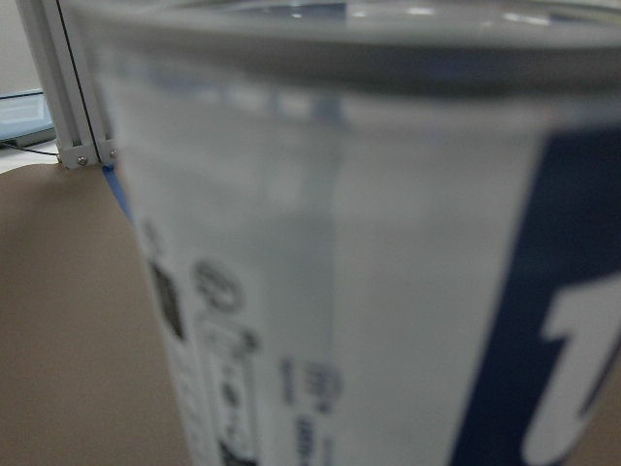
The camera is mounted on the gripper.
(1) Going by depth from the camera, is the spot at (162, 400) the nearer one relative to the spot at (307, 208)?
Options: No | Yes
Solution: No
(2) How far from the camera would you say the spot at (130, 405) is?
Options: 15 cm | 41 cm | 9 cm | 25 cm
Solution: 25 cm
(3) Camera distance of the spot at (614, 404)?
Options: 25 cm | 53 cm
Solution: 25 cm
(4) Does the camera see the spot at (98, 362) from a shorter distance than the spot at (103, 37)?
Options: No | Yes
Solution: Yes
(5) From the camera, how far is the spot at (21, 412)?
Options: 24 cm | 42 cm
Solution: 24 cm
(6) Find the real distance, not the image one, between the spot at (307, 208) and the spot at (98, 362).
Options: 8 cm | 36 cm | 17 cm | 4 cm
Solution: 17 cm
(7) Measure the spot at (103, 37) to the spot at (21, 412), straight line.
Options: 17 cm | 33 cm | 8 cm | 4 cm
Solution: 33 cm
